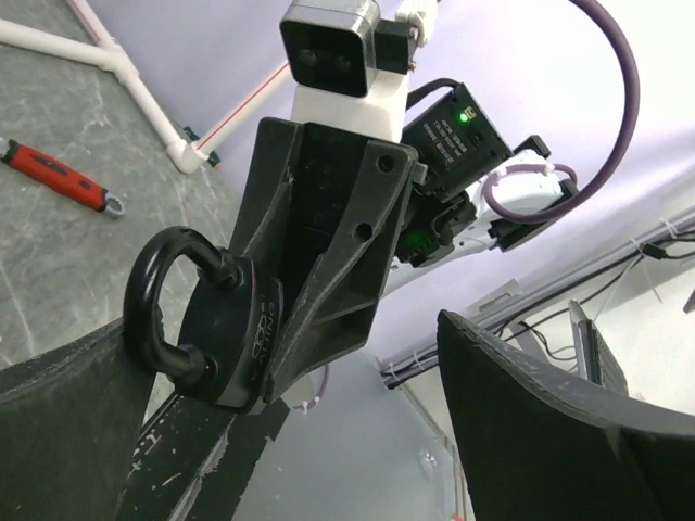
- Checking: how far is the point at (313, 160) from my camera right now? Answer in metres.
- I'd estimate 0.234 m.
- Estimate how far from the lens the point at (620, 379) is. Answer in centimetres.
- Roughly 84.2 cm from the viewpoint.
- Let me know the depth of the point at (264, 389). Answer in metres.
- The point at (264, 389) sits about 0.175 m away.
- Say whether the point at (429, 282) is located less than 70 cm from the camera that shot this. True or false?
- False.
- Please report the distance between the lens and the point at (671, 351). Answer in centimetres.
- 102.4 cm or so.
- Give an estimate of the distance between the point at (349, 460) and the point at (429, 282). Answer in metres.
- Somewhere around 0.357 m.
